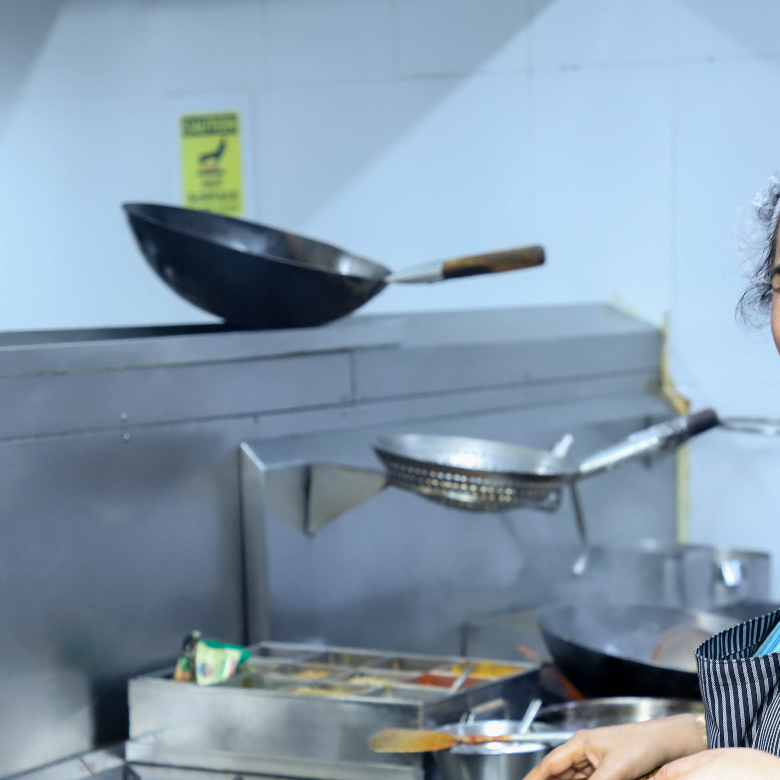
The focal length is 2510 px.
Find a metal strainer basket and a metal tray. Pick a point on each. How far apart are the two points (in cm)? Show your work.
Metal strainer basket: at (516, 469), depth ≈ 286.8 cm
Metal tray: at (318, 711), depth ≈ 272.1 cm
Difference in the image plane ≈ 34.7 cm
Depth difference = 286.8 - 272.1 = 14.7 cm
Total distance = √(difference in the image plane² + depth difference²) = √(34.7² + 14.7²) = 37.7 cm
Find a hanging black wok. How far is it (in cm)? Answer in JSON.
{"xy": [280, 268], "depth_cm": 296.9}
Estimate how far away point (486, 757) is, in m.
2.565
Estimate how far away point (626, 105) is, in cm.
378.9
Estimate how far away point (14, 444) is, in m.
2.701
